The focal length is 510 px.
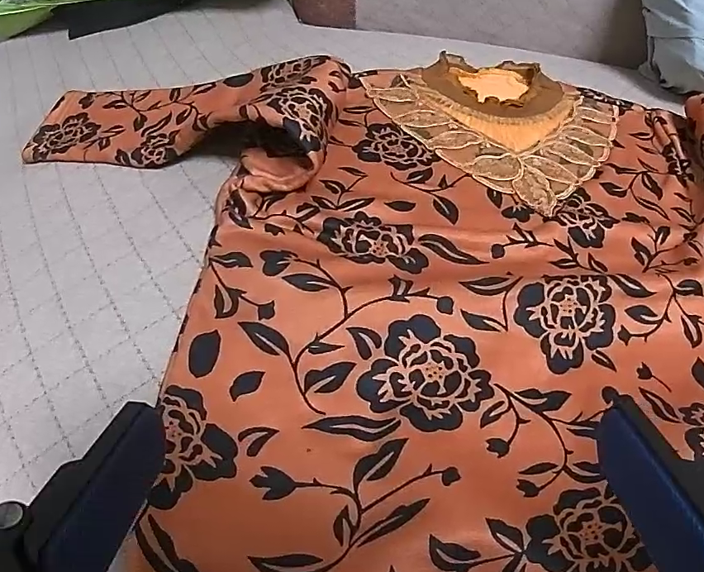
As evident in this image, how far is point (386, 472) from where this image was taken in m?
0.245

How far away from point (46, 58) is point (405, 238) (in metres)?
0.574

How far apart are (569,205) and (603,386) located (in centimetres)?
16.7

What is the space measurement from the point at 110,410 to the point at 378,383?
0.160 meters

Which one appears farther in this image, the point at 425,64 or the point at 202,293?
the point at 425,64

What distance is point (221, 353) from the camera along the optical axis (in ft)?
0.954

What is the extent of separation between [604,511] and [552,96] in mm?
433

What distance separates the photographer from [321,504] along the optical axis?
236 millimetres

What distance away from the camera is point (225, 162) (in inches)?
16.42

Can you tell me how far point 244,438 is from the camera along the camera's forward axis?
0.856 feet

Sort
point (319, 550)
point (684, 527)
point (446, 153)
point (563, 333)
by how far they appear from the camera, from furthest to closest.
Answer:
1. point (446, 153)
2. point (563, 333)
3. point (319, 550)
4. point (684, 527)

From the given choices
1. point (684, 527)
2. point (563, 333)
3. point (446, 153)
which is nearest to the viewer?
point (684, 527)

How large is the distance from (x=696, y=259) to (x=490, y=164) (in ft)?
0.644

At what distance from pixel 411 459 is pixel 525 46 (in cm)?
59.4

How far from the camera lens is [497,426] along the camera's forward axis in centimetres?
26.6

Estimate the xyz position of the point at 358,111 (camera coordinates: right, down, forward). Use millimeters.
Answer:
(5, -168, 469)

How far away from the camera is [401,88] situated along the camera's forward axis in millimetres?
488

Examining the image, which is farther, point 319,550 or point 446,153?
point 446,153

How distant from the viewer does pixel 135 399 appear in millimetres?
277

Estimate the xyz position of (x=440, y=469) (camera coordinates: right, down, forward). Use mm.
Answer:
(43, 93, 242)

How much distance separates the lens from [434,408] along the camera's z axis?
27.4cm

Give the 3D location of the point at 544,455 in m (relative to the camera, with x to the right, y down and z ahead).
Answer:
(0.104, 0.094, 0.253)

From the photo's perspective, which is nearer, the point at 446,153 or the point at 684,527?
the point at 684,527
